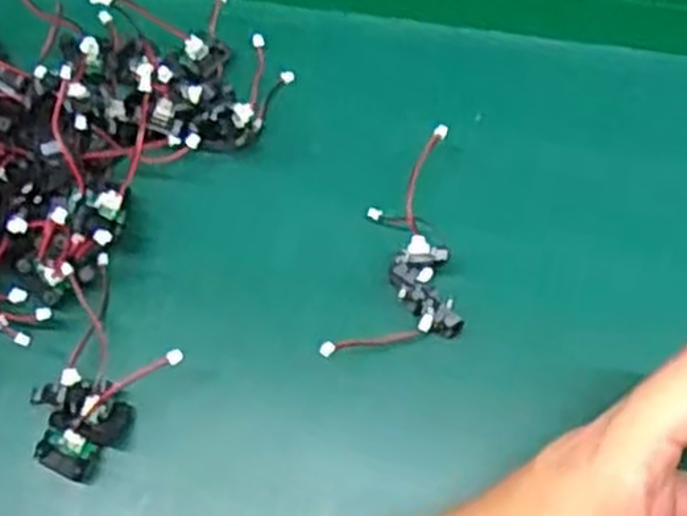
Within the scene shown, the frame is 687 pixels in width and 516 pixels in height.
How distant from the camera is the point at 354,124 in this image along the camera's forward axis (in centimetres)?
40.4

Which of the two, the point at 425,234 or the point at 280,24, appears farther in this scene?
the point at 280,24

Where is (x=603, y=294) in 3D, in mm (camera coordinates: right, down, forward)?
(107, 15, 385)

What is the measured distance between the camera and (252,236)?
15.45 inches

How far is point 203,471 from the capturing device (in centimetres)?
36.2

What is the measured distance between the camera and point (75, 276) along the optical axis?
0.367m

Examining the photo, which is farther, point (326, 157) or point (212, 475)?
point (326, 157)

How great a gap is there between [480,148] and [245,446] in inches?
6.06

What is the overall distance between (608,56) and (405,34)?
3.56 inches

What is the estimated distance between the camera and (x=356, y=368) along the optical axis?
14.58 inches

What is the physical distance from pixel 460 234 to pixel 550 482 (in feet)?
0.413

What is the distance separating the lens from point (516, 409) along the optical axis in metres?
0.374

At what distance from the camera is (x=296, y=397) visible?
1.210 feet

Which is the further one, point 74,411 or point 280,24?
point 280,24

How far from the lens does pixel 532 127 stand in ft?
1.322

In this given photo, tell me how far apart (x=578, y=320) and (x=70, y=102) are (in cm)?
21.7

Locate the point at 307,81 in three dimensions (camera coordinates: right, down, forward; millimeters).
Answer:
(-15, -76, 413)

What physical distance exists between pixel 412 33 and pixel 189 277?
144 millimetres

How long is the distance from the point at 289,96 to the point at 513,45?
10.1cm

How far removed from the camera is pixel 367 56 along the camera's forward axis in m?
0.414

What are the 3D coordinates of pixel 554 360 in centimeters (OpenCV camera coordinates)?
(8.5, 4.1, 37.9)
